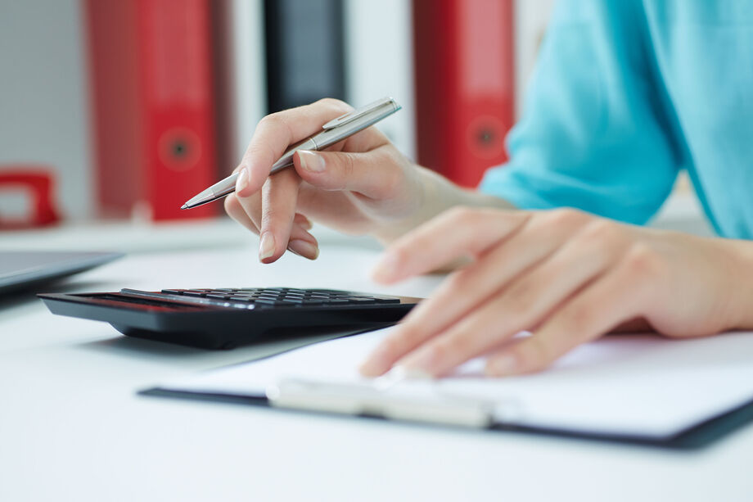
Input: Tell me the distance from the camera to the pen clip at column 361, row 112.
Output: 26.7 inches.
Input: Which object, the silver ballpoint pen at column 310, row 143 or the black calculator, has more distance to the camera?
Output: The silver ballpoint pen.
Input: How far off is the calculator keypad at column 283, row 297 from the pen clip at column 361, row 112?
Output: 6.4 inches.
Input: what depth is the calculator keypad at
Output: 21.9 inches.
